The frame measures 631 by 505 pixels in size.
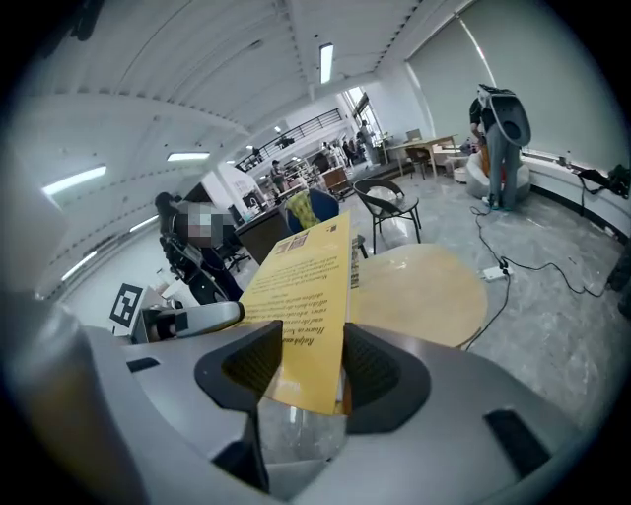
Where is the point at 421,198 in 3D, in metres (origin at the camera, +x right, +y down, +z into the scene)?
(1.552, -0.766, 1.851)

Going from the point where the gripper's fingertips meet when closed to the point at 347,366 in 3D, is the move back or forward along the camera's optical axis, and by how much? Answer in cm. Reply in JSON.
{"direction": "back", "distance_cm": 2.6}

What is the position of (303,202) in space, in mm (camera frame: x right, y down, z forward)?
(-95, -370, 1107)

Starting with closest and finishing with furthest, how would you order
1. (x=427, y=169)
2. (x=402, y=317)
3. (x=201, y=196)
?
(x=402, y=317) < (x=427, y=169) < (x=201, y=196)

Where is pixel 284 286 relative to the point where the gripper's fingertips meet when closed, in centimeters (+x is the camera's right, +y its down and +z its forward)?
(-2.3, -1.8, 3.5)

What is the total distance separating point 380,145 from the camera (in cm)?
355.4

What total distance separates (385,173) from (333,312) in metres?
3.97

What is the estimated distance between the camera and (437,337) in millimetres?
302

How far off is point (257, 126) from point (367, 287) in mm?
4521

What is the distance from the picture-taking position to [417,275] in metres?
0.49

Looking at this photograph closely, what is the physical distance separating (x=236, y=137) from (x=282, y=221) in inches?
134.94

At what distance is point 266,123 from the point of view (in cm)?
303.0

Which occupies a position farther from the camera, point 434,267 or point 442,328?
point 434,267

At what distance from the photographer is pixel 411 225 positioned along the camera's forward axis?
5.224 ft

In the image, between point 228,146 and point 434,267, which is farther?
point 228,146

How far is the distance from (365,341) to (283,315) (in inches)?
2.90

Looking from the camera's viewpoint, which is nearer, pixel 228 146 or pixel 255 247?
pixel 255 247

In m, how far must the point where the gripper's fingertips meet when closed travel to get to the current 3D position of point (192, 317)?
0.12

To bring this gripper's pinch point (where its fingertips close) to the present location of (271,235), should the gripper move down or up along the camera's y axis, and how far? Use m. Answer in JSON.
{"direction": "up", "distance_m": 0.264}

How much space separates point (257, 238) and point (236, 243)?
1.52 metres

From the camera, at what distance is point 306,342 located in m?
0.10

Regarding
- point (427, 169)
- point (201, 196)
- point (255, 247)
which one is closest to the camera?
point (255, 247)

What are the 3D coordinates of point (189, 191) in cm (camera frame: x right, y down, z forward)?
(-432.3, -203.4, 402.1)

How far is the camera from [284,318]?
117 mm

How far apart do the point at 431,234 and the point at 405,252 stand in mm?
1002

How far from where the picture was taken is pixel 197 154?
2290 mm

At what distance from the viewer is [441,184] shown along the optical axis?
187.8cm
